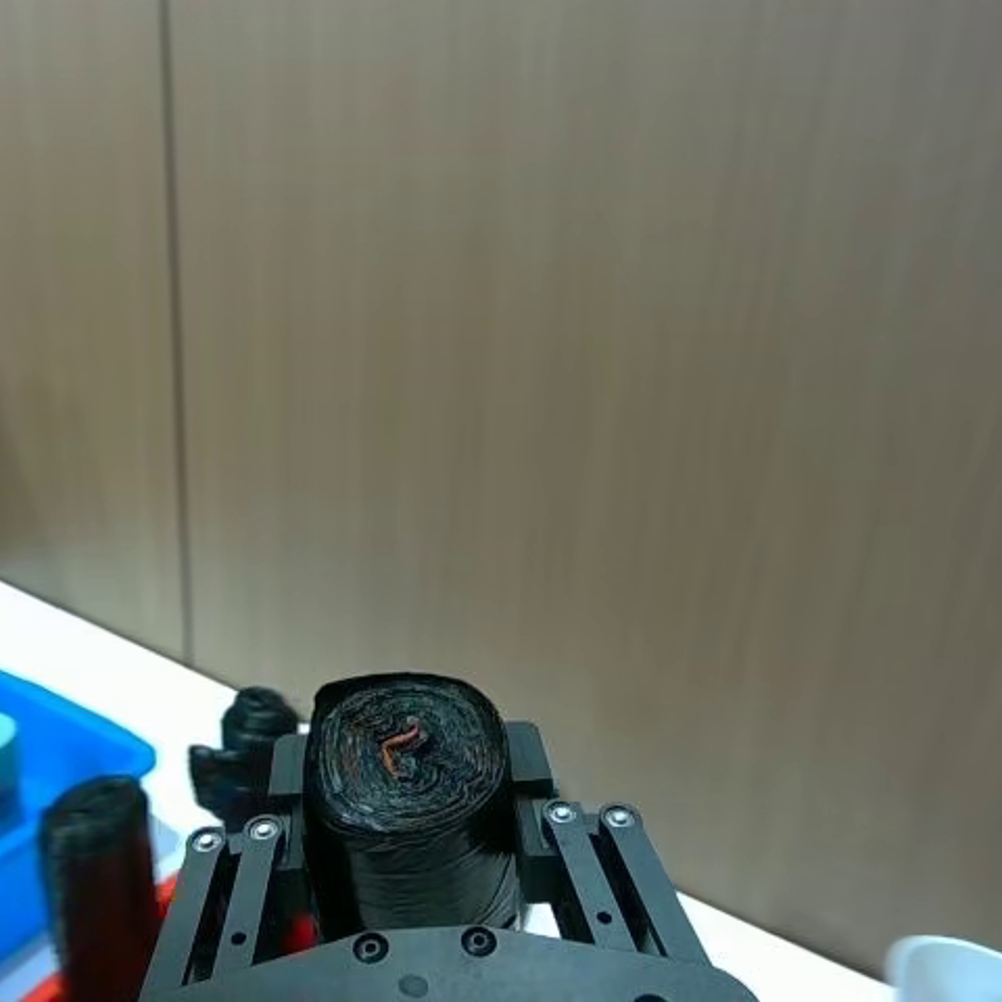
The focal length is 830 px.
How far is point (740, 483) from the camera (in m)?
0.43
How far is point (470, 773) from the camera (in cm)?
14.1
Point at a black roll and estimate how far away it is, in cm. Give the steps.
Pixel: (408, 750)
Opposite edges: (308, 810), (506, 795)
Size in pixels = √((506 - 308)² + (810 - 795)²) = 199 px
Real size ≈ 3.3 cm
Depth = focal length · real size / size in pixels = 830 · 3.3 / 199 = 13.8 cm
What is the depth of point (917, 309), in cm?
36.9
